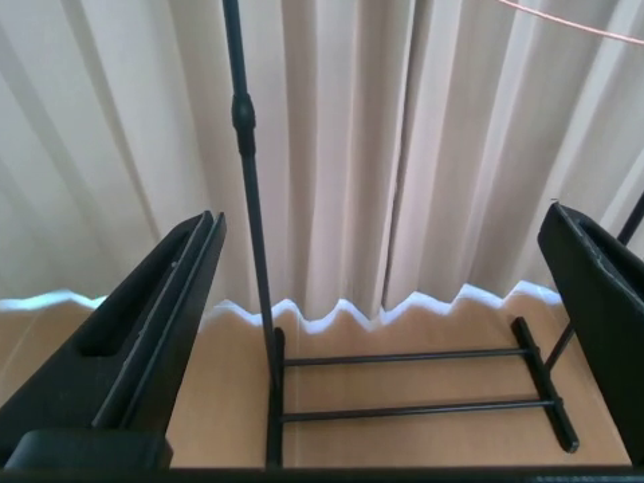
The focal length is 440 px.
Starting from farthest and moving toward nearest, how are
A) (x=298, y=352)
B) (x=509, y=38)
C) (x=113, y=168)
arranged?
(x=298, y=352) > (x=113, y=168) > (x=509, y=38)

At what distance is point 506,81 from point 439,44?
189 millimetres

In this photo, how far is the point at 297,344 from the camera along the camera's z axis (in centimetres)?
140.6

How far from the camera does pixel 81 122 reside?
3.404 feet

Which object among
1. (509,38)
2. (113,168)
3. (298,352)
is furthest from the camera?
(298,352)

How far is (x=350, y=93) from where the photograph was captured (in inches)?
39.43

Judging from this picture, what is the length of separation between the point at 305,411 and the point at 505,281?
0.760 metres

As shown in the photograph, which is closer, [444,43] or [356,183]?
[444,43]

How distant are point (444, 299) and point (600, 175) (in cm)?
60.1

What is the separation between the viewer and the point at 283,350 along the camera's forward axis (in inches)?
54.23

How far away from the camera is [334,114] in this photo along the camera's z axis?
1.025 metres

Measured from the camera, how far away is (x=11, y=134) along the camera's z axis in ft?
3.500

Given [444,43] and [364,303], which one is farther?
[364,303]

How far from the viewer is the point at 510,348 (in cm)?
135.3

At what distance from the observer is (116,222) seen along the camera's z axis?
4.102 feet

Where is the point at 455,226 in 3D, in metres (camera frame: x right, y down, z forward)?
(0.385, -0.046, 1.258)

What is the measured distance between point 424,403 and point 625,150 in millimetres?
874

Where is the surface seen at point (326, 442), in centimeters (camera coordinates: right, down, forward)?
(1.3, 53.1, 117.2)

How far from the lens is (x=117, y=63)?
0.925 m

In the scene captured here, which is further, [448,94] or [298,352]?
[298,352]

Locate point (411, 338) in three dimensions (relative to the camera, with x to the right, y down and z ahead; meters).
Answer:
(0.287, 0.312, 1.412)

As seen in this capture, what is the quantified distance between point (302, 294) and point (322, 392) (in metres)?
0.301

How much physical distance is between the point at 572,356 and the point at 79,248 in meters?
1.530
